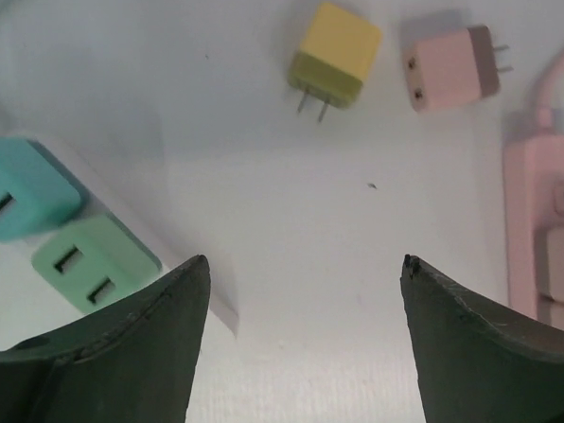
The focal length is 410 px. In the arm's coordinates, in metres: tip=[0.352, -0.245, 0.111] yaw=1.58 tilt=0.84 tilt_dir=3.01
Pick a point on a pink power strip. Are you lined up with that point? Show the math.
Pink power strip: at (548, 162)
Going straight down, the gripper lands at: (282, 237)
Error right in the image ≈ 0.154 m
Error up in the image ≈ 0.044 m
Image right, in the arm's axes = (cos(yaw), sin(yaw)) = (cos(1.58), sin(1.58)) = (-0.009, 1.000)
Image up, in the arm's axes = (-sin(yaw), cos(yaw)) = (-1.000, -0.009)
Move = error right × image right + error up × image up = 0.154 × (-0.009, 1.000) + 0.044 × (-1.000, -0.009) = (-0.045, 0.154) m
Goal = tip + move = (0.352, -0.245) + (-0.045, 0.154) = (0.307, -0.091) m
Distance to move = √((-0.045)² + 0.154²) = 0.160 m
Lined up (within 0.02 m)? 0.160 ≥ 0.02, so no
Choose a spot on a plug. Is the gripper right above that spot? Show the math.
Plug: at (19, 196)
Going straight down, the gripper lands at: (282, 237)
Error right in the image ≈ -0.110 m
Error up in the image ≈ 0.026 m
Image right, in the arm's axes = (cos(yaw), sin(yaw)) = (cos(1.58), sin(1.58)) = (-0.009, 1.000)
Image up, in the arm's axes = (-sin(yaw), cos(yaw)) = (-1.000, -0.009)
Move = error right × image right + error up × image up = -0.110 × (-0.009, 1.000) + 0.026 × (-1.000, -0.009) = (-0.025, -0.110) m
Goal = tip + move = (0.352, -0.245) + (-0.025, -0.110) = (0.327, -0.355) m
Distance to move = √((-0.025)² + (-0.110)²) = 0.113 m
Lined up (within 0.02 m)? 0.113 ≥ 0.02, so no
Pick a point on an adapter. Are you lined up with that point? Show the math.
Adapter: at (453, 72)
Going straight down, the gripper lands at: (282, 237)
Error right in the image ≈ 0.096 m
Error up in the image ≈ 0.094 m
Image right, in the arm's axes = (cos(yaw), sin(yaw)) = (cos(1.58), sin(1.58)) = (-0.009, 1.000)
Image up, in the arm's axes = (-sin(yaw), cos(yaw)) = (-1.000, -0.009)
Move = error right × image right + error up × image up = 0.096 × (-0.009, 1.000) + 0.094 × (-1.000, -0.009) = (-0.095, 0.095) m
Goal = tip + move = (0.352, -0.245) + (-0.095, 0.095) = (0.257, -0.150) m
Distance to move = √((-0.095)² + 0.095²) = 0.134 m
Lined up (within 0.02 m)? 0.134 ≥ 0.02, so no
